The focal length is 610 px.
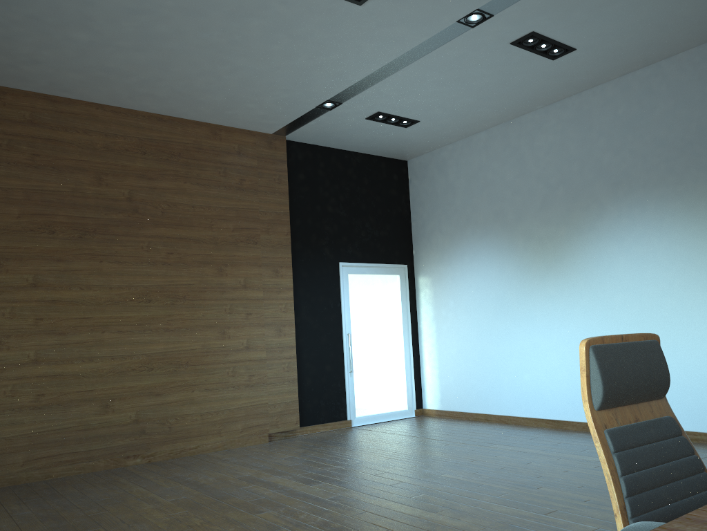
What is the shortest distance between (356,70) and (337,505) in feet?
13.0

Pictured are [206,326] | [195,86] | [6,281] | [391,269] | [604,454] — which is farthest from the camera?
[391,269]

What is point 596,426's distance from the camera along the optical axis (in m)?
1.71

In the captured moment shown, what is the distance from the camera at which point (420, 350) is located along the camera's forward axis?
8809mm

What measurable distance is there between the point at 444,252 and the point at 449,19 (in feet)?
12.5

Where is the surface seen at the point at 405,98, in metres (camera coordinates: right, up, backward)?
(0.57, 2.12, -6.64)

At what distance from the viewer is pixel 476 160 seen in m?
7.96

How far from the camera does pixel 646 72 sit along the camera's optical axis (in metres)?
6.16

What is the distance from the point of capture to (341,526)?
3.79 metres

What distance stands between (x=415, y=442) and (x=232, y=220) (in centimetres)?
325

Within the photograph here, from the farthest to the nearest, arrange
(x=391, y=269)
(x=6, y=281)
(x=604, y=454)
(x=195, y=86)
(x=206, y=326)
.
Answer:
(x=391, y=269) → (x=206, y=326) → (x=195, y=86) → (x=6, y=281) → (x=604, y=454)

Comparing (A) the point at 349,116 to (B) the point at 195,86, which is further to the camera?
(A) the point at 349,116

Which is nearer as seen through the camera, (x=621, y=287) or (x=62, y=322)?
(x=62, y=322)

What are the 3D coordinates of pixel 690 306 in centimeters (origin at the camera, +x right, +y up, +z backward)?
(320, -12, -582)

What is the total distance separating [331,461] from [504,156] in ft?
14.0

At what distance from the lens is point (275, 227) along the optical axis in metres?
7.45

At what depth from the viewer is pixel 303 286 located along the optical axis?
305 inches

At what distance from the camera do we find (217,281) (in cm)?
693

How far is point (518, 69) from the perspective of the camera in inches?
239

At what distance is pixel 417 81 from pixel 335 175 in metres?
2.25

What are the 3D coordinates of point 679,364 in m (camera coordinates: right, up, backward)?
(3.15, -0.68, -5.90)

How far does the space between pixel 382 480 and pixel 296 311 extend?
3.13m
